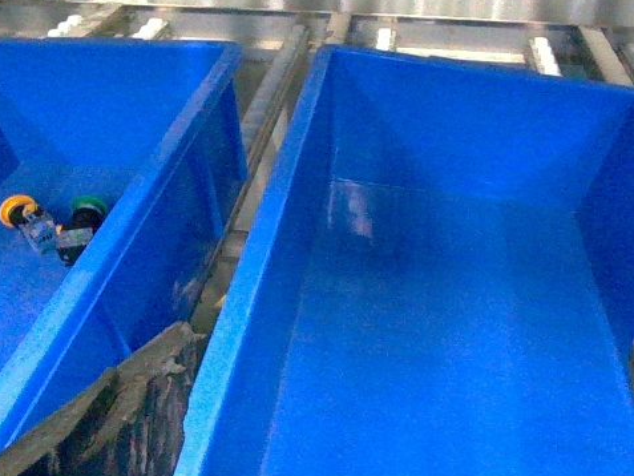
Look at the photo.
(1) Please give distance of the spot at pixel x=445, y=200 from the spot at pixel x=121, y=287. In cm, please. No need to be exact.
Solution: 42 cm
(2) Please give distance of the green button at x=87, y=212 from the spot at pixel x=208, y=80. In cm, please. No need to be exact.
Solution: 20 cm
(3) Please give distance of the spot at pixel x=508, y=420 from the spot at pixel x=116, y=310. In cm, please. No need to be exact.
Solution: 32 cm
(4) Please give distance of the spot at pixel x=407, y=220 from the spot at pixel x=211, y=446. In cm, please. No need to be exact.
Solution: 41 cm
(5) the spot at pixel x=445, y=200 further than 50 cm from cam
Solution: yes
